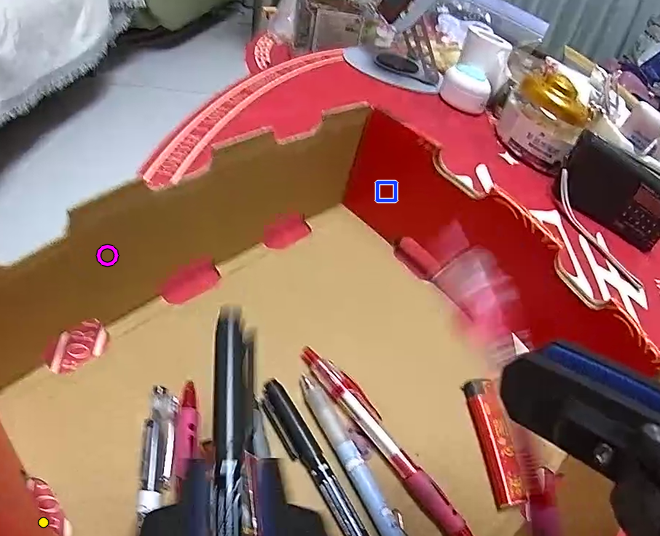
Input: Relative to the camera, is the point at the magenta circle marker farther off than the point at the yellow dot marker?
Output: yes
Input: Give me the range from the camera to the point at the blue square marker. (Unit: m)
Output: approx. 0.31 m
